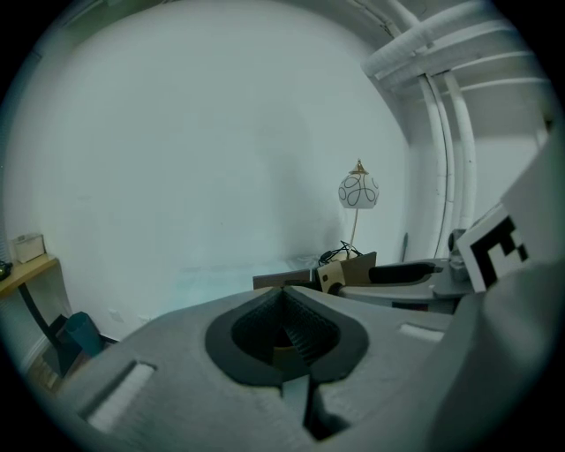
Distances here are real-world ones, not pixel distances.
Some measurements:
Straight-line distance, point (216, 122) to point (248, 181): 26.6 centimetres.
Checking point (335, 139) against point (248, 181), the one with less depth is point (248, 181).
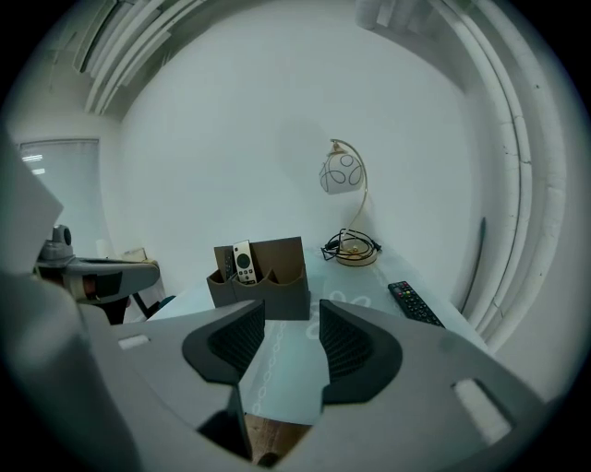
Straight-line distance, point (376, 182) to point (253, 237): 66.0 centimetres.
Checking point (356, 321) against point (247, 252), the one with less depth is point (356, 321).
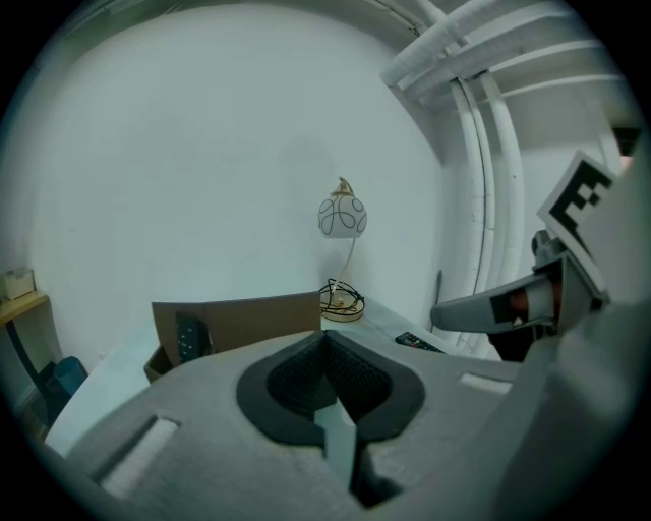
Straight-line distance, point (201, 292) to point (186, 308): 41.0 centimetres.
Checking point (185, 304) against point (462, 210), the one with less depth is point (185, 304).
